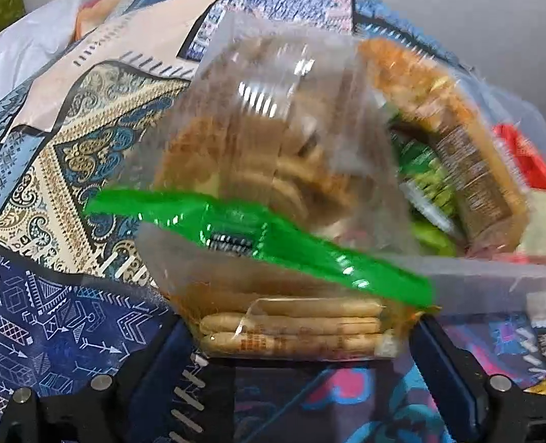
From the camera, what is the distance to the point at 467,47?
1076 mm

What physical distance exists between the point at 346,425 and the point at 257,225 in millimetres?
101

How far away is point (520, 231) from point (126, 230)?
0.626 ft

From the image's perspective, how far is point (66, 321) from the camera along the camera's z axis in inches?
4.97

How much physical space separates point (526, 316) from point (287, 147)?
0.692 ft

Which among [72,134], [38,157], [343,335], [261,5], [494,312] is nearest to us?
[343,335]

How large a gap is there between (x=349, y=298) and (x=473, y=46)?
1.55 metres

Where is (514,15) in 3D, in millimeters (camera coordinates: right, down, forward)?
(1046, -961, 860)

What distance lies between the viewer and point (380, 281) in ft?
0.20

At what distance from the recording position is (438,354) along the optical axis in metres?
0.08

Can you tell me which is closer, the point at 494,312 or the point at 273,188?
the point at 273,188

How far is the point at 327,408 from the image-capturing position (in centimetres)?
11.3

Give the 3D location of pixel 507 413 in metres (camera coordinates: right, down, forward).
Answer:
(0.054, 0.046, 0.048)

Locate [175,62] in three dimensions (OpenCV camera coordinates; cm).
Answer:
(-8.9, -14.1, 24.5)

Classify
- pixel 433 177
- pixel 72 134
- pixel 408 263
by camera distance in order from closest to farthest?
pixel 408 263, pixel 433 177, pixel 72 134

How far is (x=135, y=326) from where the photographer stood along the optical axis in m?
0.13

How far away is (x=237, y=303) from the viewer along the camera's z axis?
103 mm

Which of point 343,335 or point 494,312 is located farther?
point 494,312

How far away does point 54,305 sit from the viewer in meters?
0.13

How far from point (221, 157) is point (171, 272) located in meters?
0.05

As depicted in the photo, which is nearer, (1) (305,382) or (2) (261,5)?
(1) (305,382)

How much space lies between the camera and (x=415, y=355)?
0.314 ft
